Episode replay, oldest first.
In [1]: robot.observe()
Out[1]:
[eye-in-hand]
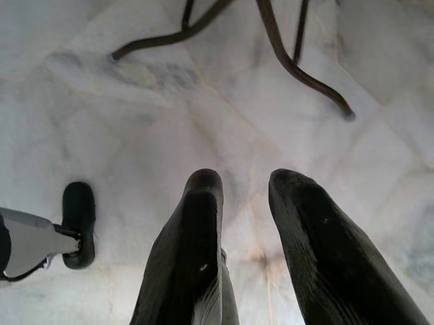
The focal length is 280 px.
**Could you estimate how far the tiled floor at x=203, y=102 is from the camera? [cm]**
About 70.1 centimeters

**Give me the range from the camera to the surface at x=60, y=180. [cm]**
About 65.0 centimeters

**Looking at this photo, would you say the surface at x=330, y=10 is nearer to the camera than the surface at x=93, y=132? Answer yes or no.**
No

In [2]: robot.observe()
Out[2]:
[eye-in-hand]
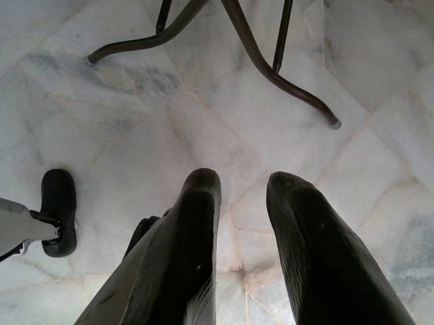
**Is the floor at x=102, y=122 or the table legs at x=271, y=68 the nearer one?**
The table legs

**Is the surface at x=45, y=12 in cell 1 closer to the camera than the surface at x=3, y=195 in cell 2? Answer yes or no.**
No

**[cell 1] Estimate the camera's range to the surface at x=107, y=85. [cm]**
About 69.4 centimeters

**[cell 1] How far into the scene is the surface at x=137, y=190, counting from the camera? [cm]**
About 65.5 centimeters

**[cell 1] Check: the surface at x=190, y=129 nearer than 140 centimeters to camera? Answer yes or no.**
Yes

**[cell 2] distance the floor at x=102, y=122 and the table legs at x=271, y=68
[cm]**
About 41.0 centimeters

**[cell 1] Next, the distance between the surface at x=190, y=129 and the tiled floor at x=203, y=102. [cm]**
About 8.1 centimeters

